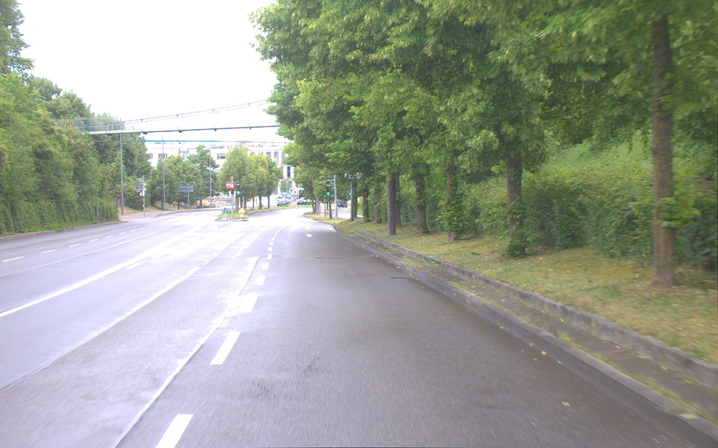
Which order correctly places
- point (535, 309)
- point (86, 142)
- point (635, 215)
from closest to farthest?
1. point (535, 309)
2. point (635, 215)
3. point (86, 142)

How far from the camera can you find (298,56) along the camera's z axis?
80.7 feet

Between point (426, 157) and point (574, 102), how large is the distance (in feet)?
36.4

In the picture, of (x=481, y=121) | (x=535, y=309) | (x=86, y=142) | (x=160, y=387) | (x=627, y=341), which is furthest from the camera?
(x=86, y=142)

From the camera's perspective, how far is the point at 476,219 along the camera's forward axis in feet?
113

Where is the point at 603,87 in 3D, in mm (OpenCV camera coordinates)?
(4315, -2298, 22441)

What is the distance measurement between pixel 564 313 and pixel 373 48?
9467mm

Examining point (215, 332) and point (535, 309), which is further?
point (535, 309)

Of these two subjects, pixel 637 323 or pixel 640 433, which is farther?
pixel 637 323

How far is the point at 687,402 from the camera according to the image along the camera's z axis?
8879 mm

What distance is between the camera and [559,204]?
24374 mm

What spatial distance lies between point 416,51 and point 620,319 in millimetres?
9840

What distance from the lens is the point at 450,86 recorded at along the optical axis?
82.9 feet

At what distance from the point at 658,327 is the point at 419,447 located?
4.52 meters

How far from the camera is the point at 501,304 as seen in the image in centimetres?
1767

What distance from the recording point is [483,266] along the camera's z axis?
2332 centimetres

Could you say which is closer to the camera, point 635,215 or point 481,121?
point 635,215

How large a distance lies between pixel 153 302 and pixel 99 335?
182 inches

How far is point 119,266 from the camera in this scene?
30153mm

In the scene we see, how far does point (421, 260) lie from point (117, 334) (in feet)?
51.1

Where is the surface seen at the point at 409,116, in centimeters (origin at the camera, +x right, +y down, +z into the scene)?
(166, -320, 4003)

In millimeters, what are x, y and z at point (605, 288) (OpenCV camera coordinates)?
(3076, 842, 15832)

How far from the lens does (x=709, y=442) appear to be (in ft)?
25.5
